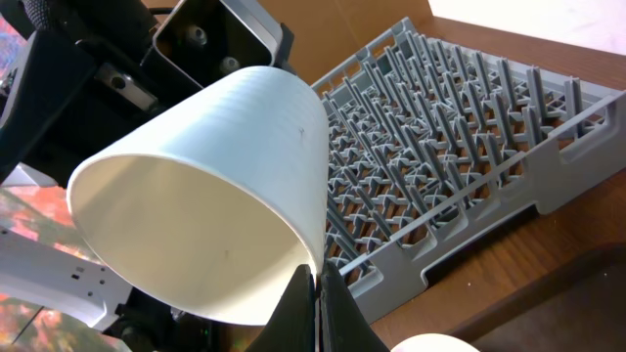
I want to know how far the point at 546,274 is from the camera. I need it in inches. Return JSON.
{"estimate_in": 12.6}
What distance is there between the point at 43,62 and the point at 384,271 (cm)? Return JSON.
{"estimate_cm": 33.1}
